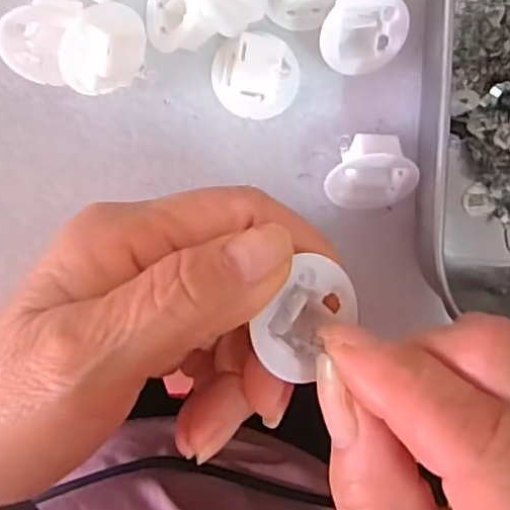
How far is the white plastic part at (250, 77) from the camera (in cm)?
22.2
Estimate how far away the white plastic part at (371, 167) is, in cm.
22.5
